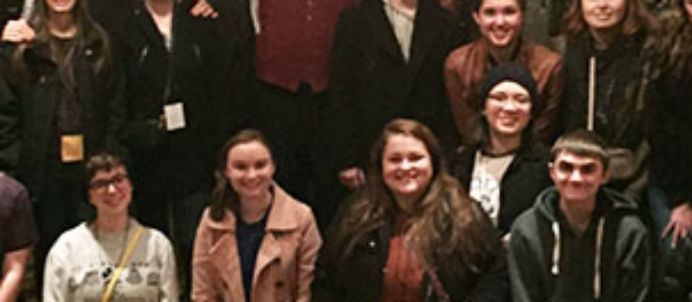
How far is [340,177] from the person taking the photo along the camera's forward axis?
484 cm

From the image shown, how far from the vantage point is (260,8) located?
16.7ft

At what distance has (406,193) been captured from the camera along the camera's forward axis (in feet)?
13.7

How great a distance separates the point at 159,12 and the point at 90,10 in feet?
0.83

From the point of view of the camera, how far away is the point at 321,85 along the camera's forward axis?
16.4ft

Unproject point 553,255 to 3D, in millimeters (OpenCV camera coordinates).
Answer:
(610, 307, 4054)

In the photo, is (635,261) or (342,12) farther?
(342,12)

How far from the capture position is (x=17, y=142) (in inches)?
185

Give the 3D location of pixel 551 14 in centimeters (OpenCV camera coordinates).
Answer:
(76, -51, 515)

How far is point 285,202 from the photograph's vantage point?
4302 mm

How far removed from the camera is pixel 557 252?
4.05 meters

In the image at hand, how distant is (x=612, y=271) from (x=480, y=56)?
92 cm

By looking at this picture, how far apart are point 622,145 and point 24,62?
78.3 inches

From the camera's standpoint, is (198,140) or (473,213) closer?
(473,213)

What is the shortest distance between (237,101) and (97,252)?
0.98 metres

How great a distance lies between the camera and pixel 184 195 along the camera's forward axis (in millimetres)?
4939

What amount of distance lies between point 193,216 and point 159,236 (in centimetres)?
53

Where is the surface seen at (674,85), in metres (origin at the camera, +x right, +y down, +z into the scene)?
(0.99, -0.20, 4.19)

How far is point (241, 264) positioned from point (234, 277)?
5 cm

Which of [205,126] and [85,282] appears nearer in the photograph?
[85,282]

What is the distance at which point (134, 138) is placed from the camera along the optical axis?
15.6 ft
